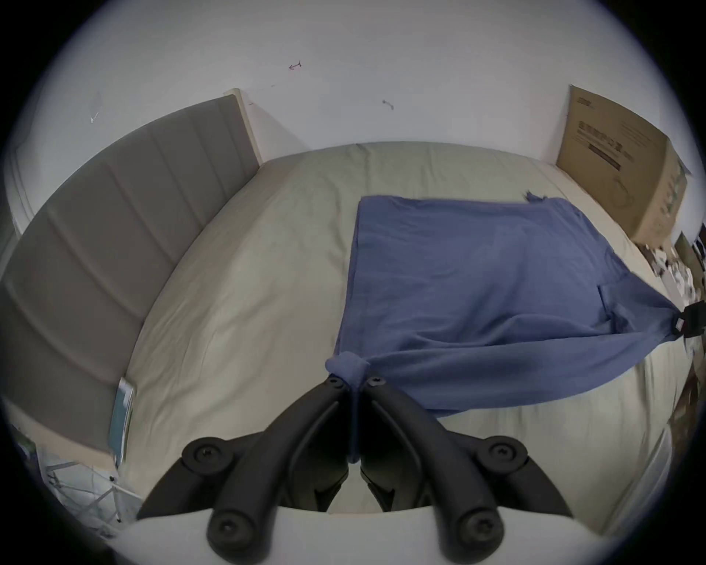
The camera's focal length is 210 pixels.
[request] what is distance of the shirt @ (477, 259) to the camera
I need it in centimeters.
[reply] 25.7 cm
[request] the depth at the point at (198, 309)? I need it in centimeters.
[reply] 29.5 cm
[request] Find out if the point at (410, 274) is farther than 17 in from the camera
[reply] no
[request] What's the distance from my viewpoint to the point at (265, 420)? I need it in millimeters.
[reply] 186 mm
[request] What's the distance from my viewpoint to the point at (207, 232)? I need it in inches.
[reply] 18.2 in
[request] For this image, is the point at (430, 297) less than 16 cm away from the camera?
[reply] no
